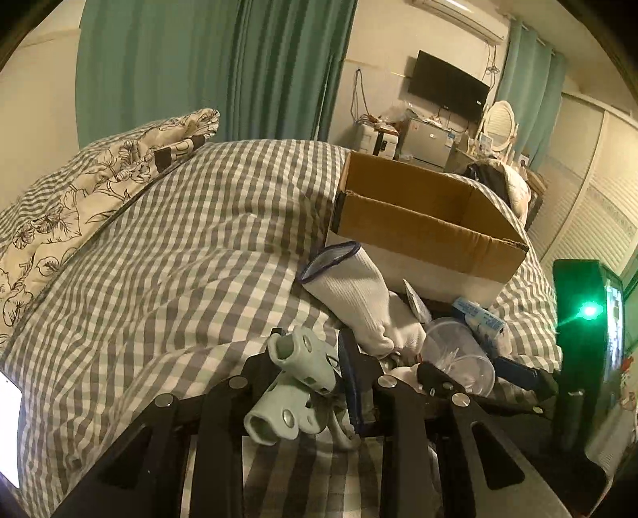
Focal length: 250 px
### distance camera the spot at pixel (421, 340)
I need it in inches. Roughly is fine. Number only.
8

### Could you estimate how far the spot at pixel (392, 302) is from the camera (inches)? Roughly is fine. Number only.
8

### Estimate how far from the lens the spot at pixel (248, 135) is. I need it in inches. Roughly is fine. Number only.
79

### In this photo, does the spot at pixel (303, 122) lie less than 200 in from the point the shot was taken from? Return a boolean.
True

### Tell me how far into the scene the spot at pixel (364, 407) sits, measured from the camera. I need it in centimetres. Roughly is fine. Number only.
7

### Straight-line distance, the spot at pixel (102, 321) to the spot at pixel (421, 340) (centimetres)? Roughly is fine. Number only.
35

